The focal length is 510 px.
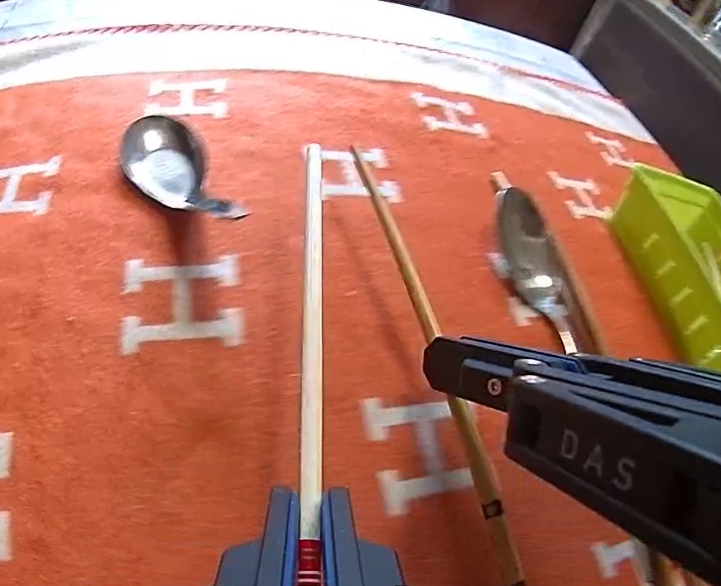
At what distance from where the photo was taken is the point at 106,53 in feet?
0.959

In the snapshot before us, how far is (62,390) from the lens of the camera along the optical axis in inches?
6.10

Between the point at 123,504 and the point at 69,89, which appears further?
the point at 69,89

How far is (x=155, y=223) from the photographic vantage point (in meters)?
0.211

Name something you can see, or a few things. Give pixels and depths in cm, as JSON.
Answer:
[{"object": "pale chopstick", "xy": [310, 340], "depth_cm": 14.4}]

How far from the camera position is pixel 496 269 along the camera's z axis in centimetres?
25.4

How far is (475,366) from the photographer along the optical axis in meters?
0.150

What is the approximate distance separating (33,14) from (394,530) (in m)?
0.469

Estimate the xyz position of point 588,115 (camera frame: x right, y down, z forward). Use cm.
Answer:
(22.1, -17.6, 43.8)

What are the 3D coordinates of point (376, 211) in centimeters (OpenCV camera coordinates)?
(0.8, -4.1, 25.3)

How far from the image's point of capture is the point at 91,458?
0.144m

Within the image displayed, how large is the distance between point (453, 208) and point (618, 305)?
0.368 feet

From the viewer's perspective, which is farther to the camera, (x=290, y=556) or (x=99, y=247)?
(x=99, y=247)

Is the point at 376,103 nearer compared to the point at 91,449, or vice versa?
the point at 91,449

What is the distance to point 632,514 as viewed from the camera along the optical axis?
0.225ft

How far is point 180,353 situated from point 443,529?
0.115m

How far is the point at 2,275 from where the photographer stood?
0.174 metres

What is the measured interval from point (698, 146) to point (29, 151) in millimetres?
950
